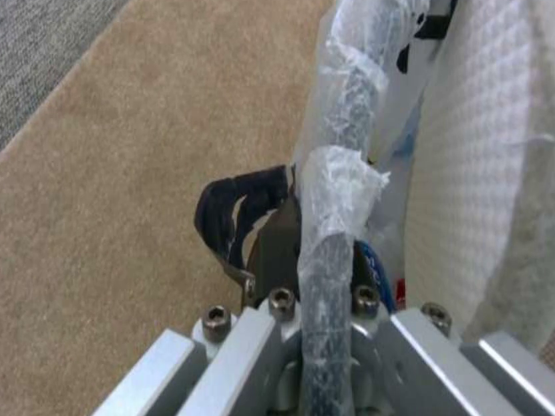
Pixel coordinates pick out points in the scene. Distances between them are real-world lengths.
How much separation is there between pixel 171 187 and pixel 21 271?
21.4 cm

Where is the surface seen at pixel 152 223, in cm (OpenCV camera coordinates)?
(-19.0, 1.8, 49.0)

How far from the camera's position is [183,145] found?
0.555 m

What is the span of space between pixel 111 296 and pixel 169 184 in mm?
156

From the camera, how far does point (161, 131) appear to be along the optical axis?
0.550 m

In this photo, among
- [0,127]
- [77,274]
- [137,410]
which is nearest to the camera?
[137,410]

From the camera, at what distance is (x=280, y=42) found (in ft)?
2.383

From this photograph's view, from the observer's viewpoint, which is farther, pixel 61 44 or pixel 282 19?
pixel 282 19

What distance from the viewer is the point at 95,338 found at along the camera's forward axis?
1.352 ft

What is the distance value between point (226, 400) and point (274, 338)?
0.95 inches

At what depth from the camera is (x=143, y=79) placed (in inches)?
22.64

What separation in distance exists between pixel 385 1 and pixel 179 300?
0.424 metres

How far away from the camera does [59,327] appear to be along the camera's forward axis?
403 mm

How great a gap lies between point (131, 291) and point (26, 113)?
0.899ft

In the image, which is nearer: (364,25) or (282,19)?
(364,25)

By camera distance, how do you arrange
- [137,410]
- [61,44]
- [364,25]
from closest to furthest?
[137,410]
[364,25]
[61,44]

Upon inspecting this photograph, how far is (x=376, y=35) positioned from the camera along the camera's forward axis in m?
0.109

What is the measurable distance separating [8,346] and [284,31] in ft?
2.146

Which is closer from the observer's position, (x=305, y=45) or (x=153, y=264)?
(x=153, y=264)

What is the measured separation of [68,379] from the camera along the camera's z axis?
0.387 metres

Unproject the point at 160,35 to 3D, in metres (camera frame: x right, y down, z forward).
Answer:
(-0.223, -0.246, 0.622)

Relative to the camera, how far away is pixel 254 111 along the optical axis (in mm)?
631

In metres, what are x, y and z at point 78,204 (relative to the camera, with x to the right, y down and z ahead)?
(-0.288, -0.004, 0.464)
